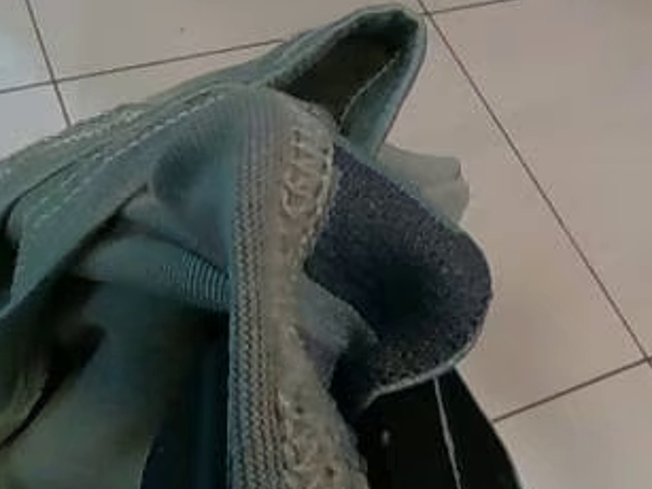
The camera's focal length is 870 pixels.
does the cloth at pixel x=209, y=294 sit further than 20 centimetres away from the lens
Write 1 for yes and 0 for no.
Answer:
0
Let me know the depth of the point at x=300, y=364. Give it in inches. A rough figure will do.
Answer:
3 inches
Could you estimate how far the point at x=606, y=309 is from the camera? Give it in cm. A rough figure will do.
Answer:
102 centimetres
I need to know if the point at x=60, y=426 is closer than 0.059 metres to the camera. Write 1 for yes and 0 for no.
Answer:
0
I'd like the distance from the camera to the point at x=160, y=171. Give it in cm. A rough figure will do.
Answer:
10 centimetres
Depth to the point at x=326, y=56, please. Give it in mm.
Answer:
112 millimetres
